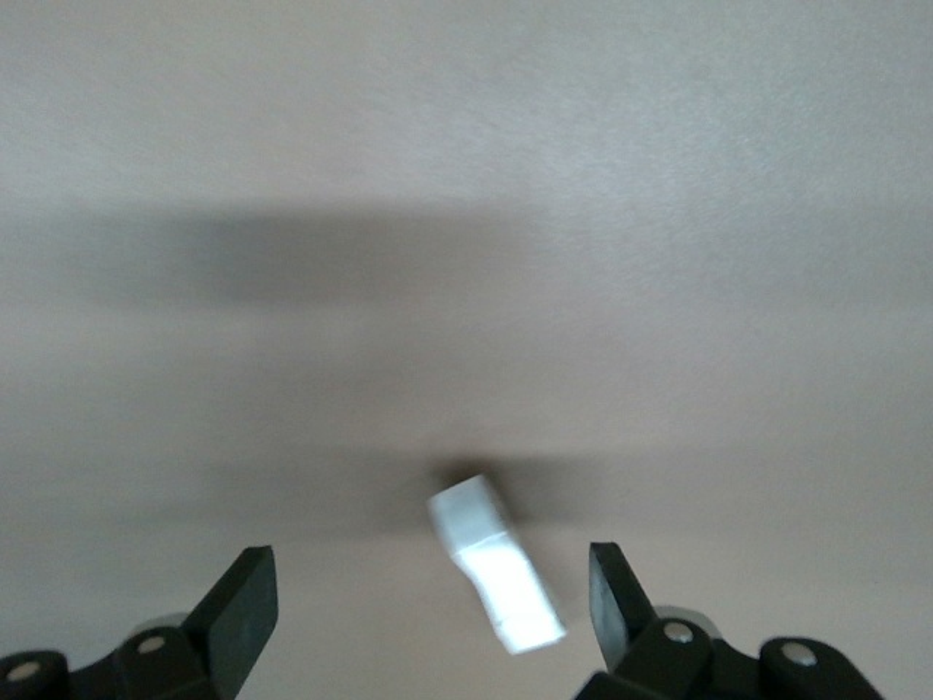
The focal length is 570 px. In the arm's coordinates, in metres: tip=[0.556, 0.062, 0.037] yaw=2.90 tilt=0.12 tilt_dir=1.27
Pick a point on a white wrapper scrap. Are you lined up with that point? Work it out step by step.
White wrapper scrap: pixel (497, 579)
Spot straight below the gripper: (439, 495)
Gap right in the image ≈ 0.020 m
Gap up in the image ≈ -0.026 m
Image right, in the arm's axes = (cos(yaw), sin(yaw)) = (cos(2.90), sin(2.90)) = (-0.971, 0.239)
Image up, in the arm's axes = (-sin(yaw), cos(yaw)) = (-0.239, -0.971)
Move = gap right × image right + gap up × image up = 0.020 × (-0.971, 0.239) + (-0.026) × (-0.239, -0.971) = (-0.013, 0.030) m
Target = tip + move = (0.556, 0.062) + (-0.013, 0.030) = (0.543, 0.092) m
Distance to move = √((-0.013)² + 0.030²) = 0.033 m
Lined up (within 0.02 m)? 0.033 ≥ 0.02, so no
